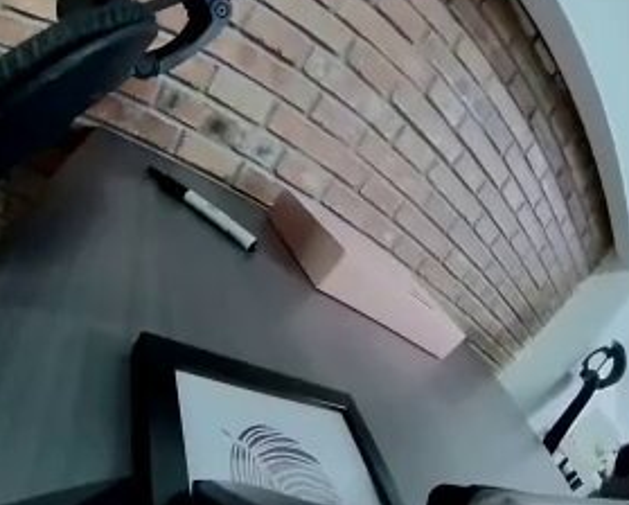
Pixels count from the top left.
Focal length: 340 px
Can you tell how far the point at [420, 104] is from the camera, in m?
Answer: approx. 0.706 metres
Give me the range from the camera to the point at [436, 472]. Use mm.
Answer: approx. 256 millimetres
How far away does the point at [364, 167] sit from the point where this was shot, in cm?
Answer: approx. 71.8 centimetres
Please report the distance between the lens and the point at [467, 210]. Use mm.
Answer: approx. 895 millimetres
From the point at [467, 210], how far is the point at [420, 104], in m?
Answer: approx. 0.304 metres
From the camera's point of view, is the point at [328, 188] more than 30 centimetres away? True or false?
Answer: true
